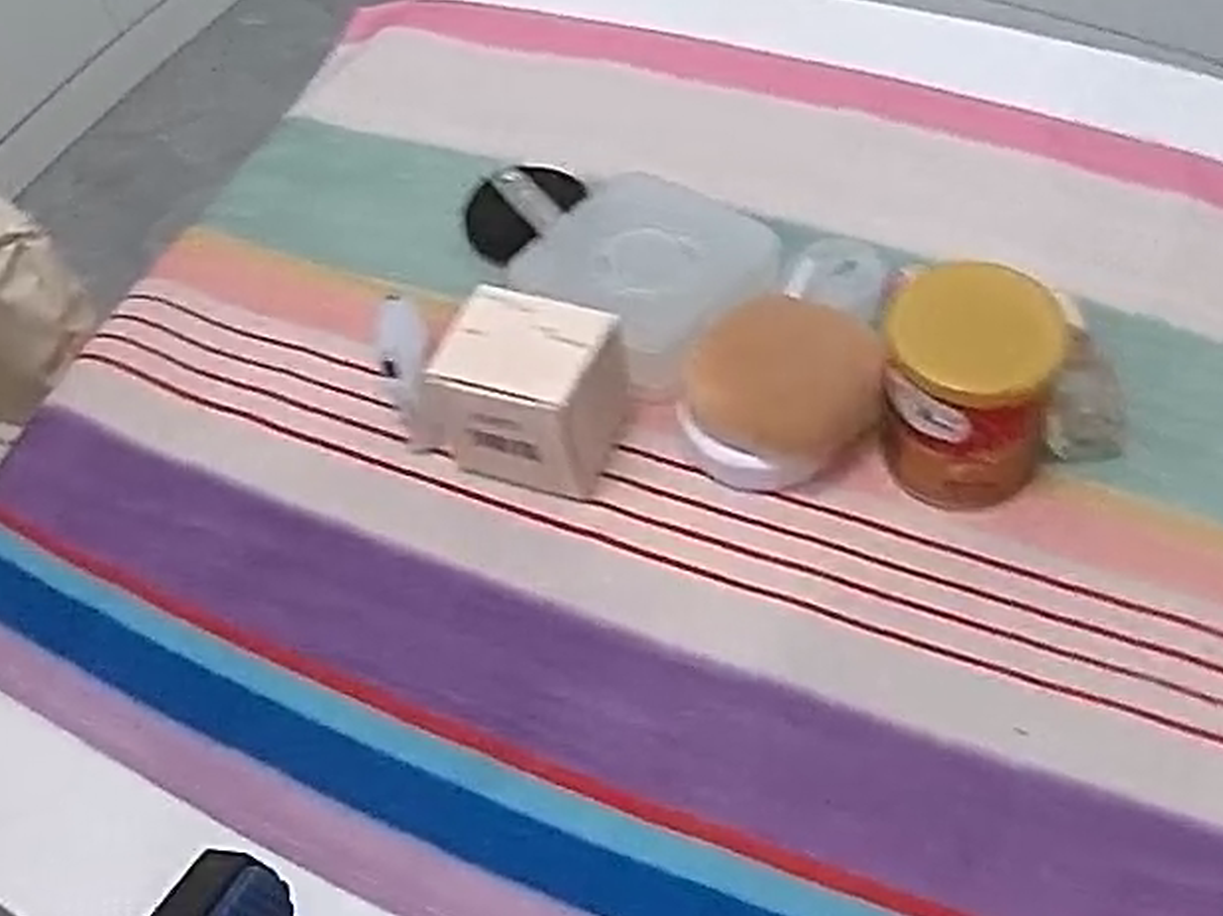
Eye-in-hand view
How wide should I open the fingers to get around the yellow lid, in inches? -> About 2.2 inches.
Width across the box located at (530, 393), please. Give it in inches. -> It measures about 2.7 inches.
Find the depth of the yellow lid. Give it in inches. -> The depth is 14.6 inches.
